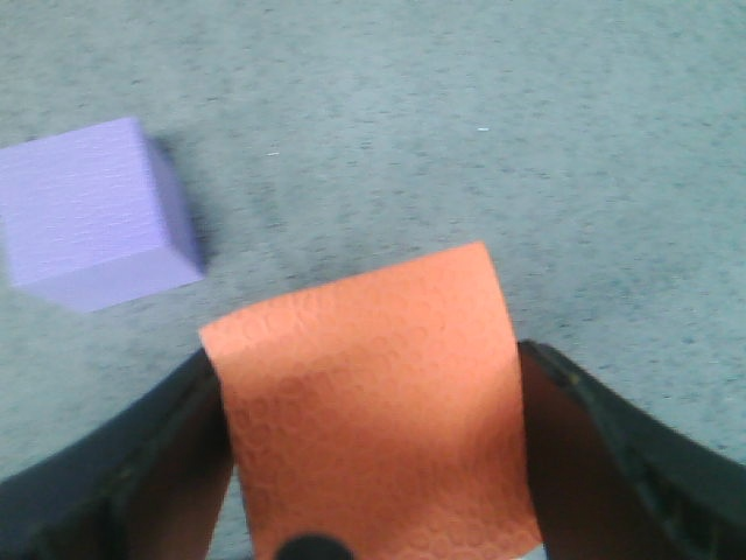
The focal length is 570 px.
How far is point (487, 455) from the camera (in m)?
0.108
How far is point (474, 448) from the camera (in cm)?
10.8
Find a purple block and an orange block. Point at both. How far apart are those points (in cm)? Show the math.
Purple block: pixel (99, 236), depth ≈ 22.8 cm
Orange block: pixel (371, 385), depth ≈ 10.6 cm
Offset across the image ≈ 11.3 cm
Depth offset = 22.8 − 10.6 = 12.2 cm
Straight-line distance = √(offset across the image² + depth offset²) = √(11.3² + 12.2²) = 16.6 cm
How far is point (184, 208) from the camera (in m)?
0.288
